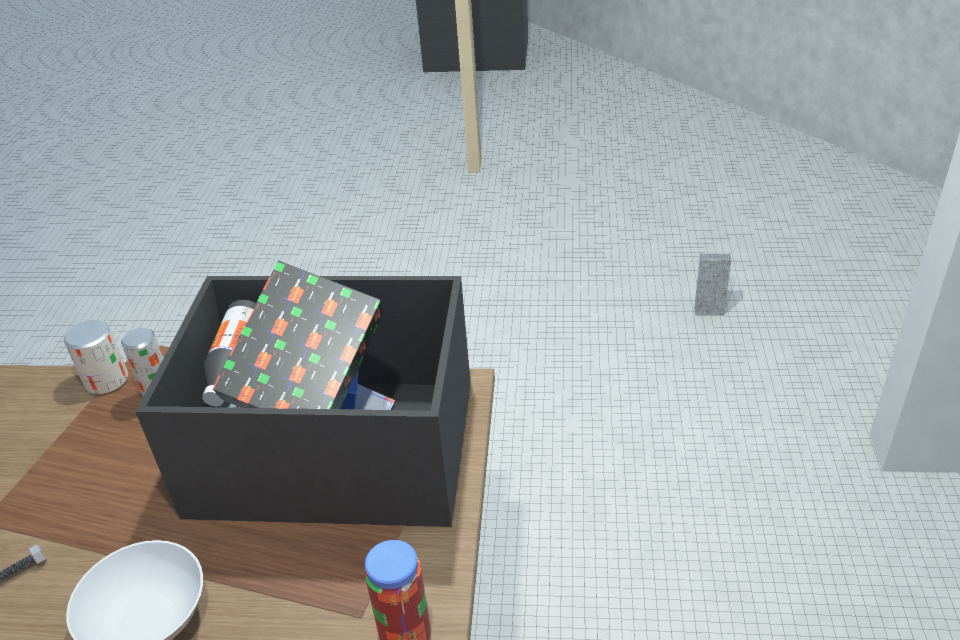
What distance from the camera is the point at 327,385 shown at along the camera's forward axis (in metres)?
1.231

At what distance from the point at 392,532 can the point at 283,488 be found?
0.165m

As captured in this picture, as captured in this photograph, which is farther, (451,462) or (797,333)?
(797,333)

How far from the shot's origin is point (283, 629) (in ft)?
3.868

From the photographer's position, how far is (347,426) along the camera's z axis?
3.859 feet

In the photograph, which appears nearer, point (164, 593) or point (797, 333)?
point (164, 593)

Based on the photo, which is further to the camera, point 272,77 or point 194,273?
point 272,77

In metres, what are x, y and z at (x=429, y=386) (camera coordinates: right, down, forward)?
(-0.084, 0.111, 1.515)

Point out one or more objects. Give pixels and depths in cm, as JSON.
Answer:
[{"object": "can", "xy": [96, 356], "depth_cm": 150.1}]

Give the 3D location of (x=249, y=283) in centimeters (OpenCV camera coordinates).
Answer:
(-35.7, -5.7, 141.2)

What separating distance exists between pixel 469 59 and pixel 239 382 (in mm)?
2284

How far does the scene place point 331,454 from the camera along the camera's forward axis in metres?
1.213

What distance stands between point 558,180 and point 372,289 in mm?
2168

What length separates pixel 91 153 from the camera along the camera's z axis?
12.683 ft

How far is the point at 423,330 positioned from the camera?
1.444m

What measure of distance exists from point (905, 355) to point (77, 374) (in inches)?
69.70

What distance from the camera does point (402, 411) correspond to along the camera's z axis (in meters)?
1.162

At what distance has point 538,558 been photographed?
213.1 centimetres
